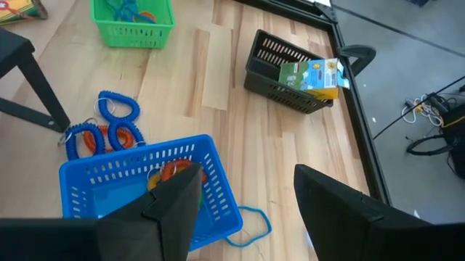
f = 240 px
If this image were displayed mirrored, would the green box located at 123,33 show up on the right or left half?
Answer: right
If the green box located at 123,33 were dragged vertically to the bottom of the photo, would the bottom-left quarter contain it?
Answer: yes
